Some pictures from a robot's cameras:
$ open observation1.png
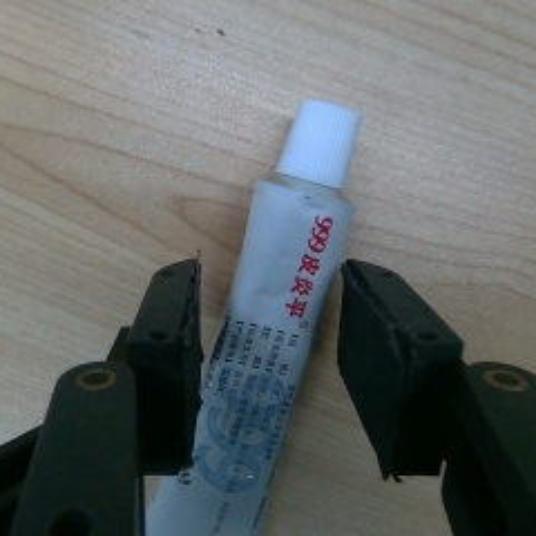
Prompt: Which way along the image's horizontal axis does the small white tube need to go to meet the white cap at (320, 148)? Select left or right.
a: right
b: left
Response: a

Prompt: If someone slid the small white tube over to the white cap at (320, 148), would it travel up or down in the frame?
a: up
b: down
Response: a

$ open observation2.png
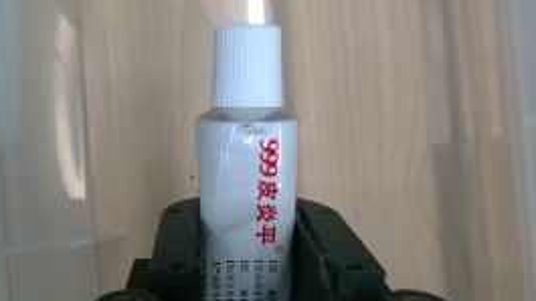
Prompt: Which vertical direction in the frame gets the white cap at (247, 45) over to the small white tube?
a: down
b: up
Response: a

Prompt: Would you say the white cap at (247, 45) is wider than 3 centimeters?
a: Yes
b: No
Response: b

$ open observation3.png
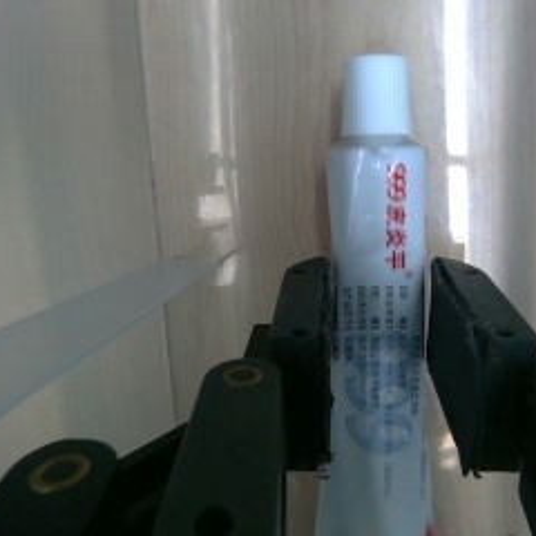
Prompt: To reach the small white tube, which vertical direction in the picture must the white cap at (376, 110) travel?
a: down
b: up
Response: a

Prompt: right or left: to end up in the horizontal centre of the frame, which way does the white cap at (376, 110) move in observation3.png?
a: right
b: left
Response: b

